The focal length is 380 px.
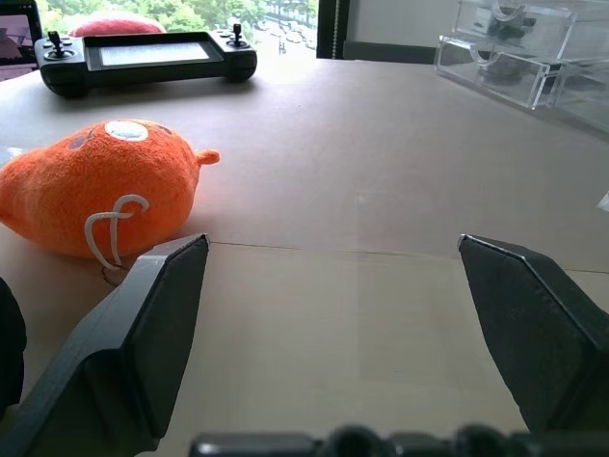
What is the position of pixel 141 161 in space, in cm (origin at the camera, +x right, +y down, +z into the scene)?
(-6.6, -2.7, 15.3)

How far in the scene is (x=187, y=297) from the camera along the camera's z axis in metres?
0.09

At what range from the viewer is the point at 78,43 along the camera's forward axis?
1.213 ft

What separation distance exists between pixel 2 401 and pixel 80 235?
65 millimetres

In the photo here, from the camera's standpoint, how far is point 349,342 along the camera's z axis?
0.418ft

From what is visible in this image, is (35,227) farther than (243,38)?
No

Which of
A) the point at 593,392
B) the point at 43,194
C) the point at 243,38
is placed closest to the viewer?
the point at 593,392

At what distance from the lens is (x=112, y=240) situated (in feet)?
0.49

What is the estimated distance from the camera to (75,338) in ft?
0.20

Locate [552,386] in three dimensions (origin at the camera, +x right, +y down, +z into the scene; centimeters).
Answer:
(4.4, 2.8, 6.6)

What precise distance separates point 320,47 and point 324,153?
73.8 centimetres

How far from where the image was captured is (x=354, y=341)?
5.02 inches

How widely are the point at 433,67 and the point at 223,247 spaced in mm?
437

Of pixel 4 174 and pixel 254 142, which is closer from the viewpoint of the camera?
pixel 4 174

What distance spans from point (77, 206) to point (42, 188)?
0.055ft

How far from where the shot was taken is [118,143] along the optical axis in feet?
0.50

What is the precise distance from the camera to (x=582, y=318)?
0.206ft

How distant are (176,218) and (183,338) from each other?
92mm

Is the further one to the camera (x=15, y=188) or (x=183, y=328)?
(x=15, y=188)

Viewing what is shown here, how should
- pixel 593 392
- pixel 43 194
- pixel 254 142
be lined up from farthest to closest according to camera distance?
pixel 254 142 → pixel 43 194 → pixel 593 392

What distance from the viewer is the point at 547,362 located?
0.07 m

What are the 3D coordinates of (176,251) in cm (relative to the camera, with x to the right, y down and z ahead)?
(-2.8, 0.5, 8.3)

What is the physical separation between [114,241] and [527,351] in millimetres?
143
